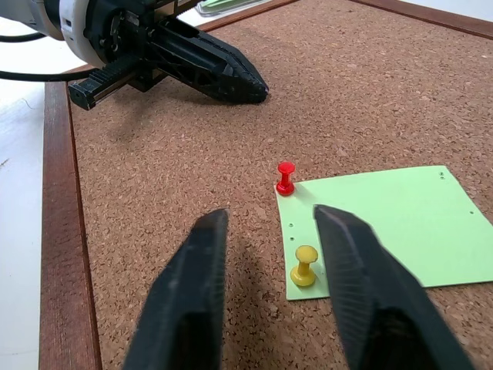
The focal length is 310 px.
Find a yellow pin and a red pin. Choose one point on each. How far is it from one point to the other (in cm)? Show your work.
Yellow pin: pixel (304, 265), depth ≈ 9.5 cm
Red pin: pixel (286, 176), depth ≈ 12.2 cm
Offset in the image plane ≈ 2.9 cm
Depth offset = 12.2 - 9.5 = 2.7 cm
Total distance = sqrt(offset in the image plane^2 + depth offset^2) = sqrt(2.9^2 + 2.7^2) = 4.0 cm
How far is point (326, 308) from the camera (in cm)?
9.4
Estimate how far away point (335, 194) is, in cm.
12.4
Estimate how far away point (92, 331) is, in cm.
9.9
